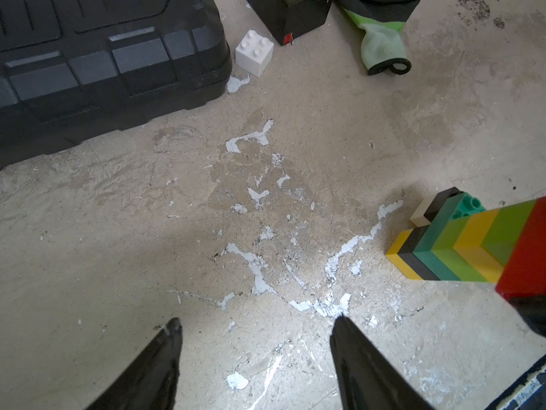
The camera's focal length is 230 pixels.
Pixel 133,265 sits 19.8cm from the camera.
In this image, the depth of pixel 158,219 is roughly 21.0cm.
Pixel 22,292 is at a depth of 18.0cm.
The estimated depth of pixel 419,255 from the camera is 19.7cm.
Comparing how far pixel 499,82 and pixel 182,112 are from the camera, the nearer is pixel 182,112.
Pixel 86,145 lies at roughly 21.4cm from the camera.
